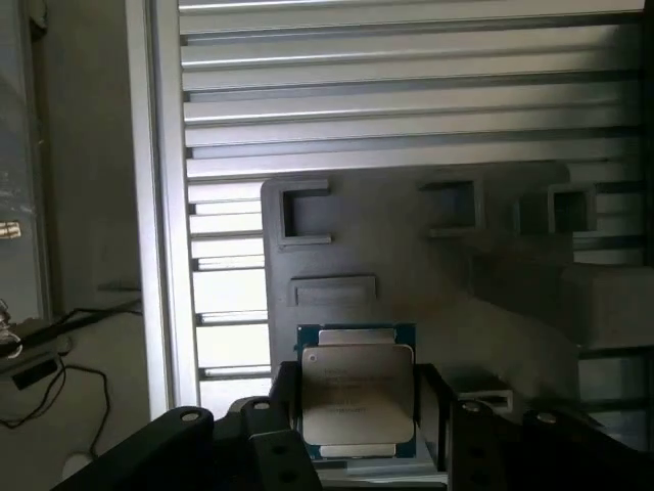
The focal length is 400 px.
(1) Say the depth of the cpu. [centimeters]
Not visible? Then just say "n/a".
Solution: 13.7 cm
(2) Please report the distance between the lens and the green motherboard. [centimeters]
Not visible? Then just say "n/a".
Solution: n/a
